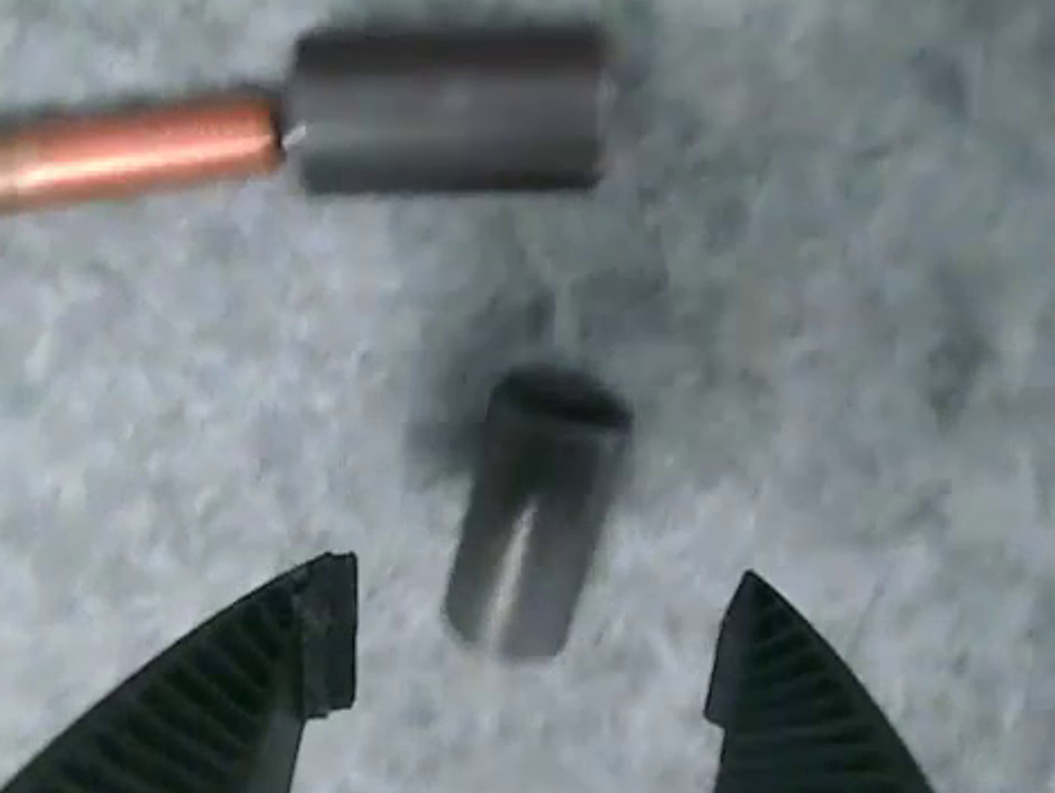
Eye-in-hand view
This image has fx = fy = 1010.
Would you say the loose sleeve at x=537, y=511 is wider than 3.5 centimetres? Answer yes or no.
no
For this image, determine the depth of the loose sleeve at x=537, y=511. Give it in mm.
127 millimetres
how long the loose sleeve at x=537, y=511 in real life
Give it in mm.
39 millimetres
